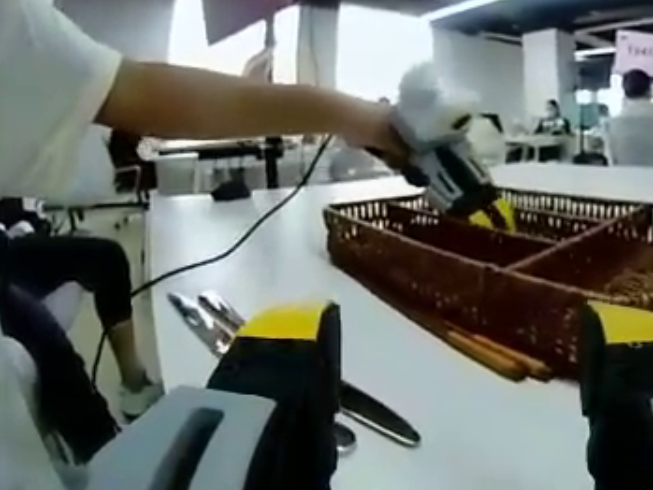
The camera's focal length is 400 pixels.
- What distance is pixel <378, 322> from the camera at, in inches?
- Close to 11.1in.
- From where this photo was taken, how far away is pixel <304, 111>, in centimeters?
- 42.4cm or so.
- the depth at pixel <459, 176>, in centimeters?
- It's about 38.8cm away.
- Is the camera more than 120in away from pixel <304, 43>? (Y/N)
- Y.
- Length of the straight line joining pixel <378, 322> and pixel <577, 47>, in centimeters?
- I get 600.5cm.
